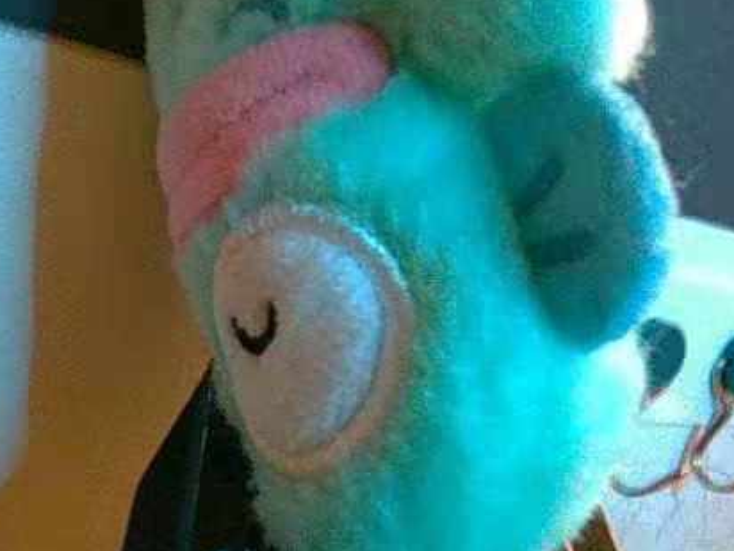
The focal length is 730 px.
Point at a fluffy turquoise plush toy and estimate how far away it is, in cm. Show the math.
Pixel: (417, 186)
Opposite edges: (176, 261), (673, 196)
Apparent size = sqrt((673 - 176)^2 + (261 - 196)^2) = 501 px
Physical size: about 4.1 cm
Depth = focal length * physical size / apparent size = 730 * 4.1 / 501 = 6.0 cm
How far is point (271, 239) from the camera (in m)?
0.06
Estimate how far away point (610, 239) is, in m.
0.05
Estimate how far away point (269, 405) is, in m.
0.06
